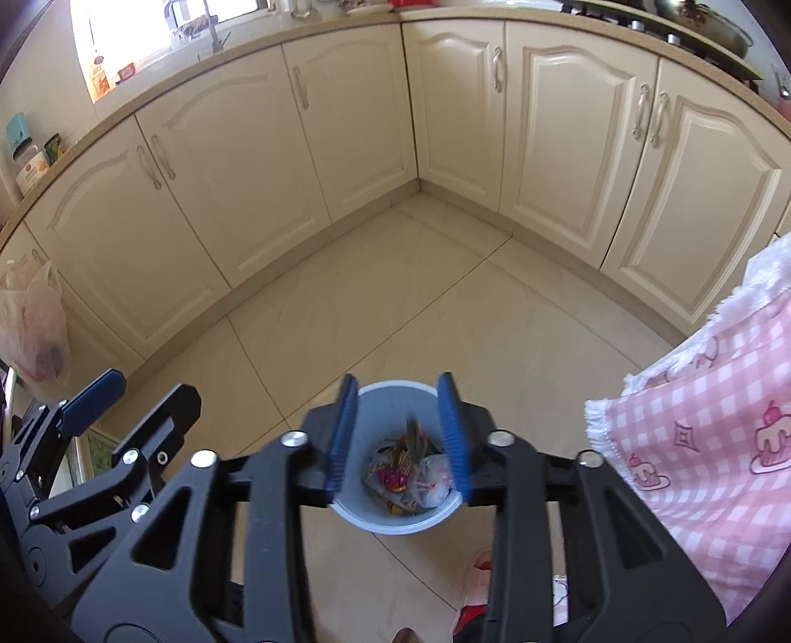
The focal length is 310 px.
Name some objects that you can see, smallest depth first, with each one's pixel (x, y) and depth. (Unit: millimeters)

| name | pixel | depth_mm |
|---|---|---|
| white plastic bag | [430, 484] | 519 |
| light blue trash bin | [384, 407] | 524 |
| cream kitchen cabinet | [578, 107] | 535 |
| cream kitchen cabinet | [229, 143] | 655 |
| cream kitchen cabinet | [456, 68] | 717 |
| cream kitchen cabinet | [350, 86] | 779 |

